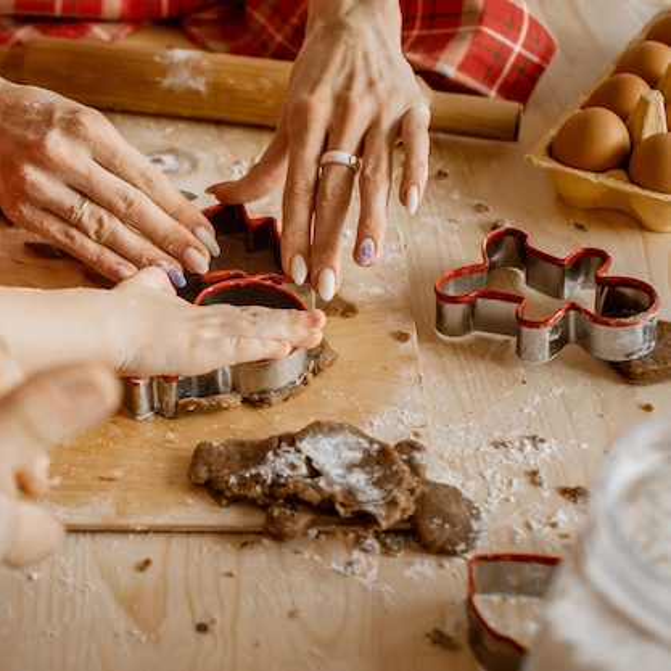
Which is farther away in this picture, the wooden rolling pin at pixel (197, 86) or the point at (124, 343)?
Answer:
the wooden rolling pin at pixel (197, 86)
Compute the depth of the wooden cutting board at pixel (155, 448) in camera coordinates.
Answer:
approximately 93.0 cm
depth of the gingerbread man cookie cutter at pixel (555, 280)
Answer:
approximately 101.5 cm
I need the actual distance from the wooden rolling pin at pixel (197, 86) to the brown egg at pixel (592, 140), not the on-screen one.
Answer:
approximately 26.5 cm
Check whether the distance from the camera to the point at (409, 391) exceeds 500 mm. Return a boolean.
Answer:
true
